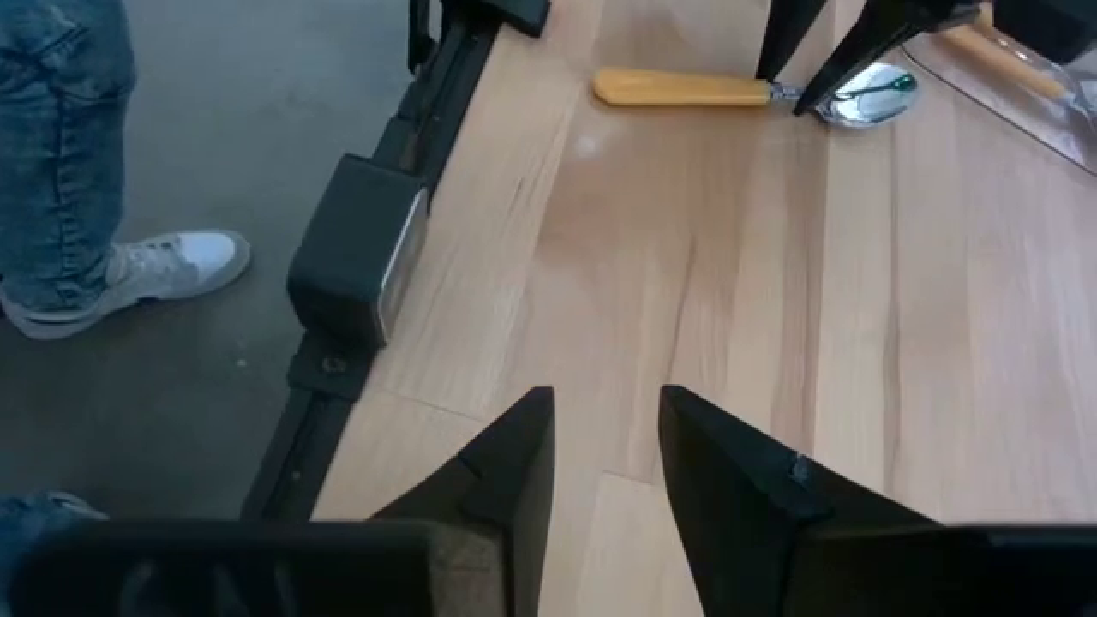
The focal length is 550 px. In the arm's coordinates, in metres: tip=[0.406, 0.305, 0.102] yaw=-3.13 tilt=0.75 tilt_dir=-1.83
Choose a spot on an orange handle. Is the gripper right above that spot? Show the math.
Orange handle: pixel (626, 86)
Where the gripper would land: (518, 452)
Error right in the picture ≈ 0.045 m
Error up in the picture ≈ 0.166 m
Picture right, in the arm's axes = (cos(yaw), sin(yaw)) = (cos(-3.13), sin(-3.13)) = (-1.000, -0.012)
Picture up, in the arm's axes = (-sin(yaw), cos(yaw)) = (0.012, -1.000)
Move = error right * picture right + error up * picture up = 0.045 * (-1.000, -0.012) + 0.166 * (0.012, -1.000) = (-0.043, -0.167) m
New position = tip + move = (0.406, 0.305) + (-0.043, -0.167) = (0.363, 0.138) m
Length of the move = sqrt((-0.043)^2 + (-0.167)^2) = 0.172 m
Lined up (within 0.02 m)? 0.172 >= 0.02, so no
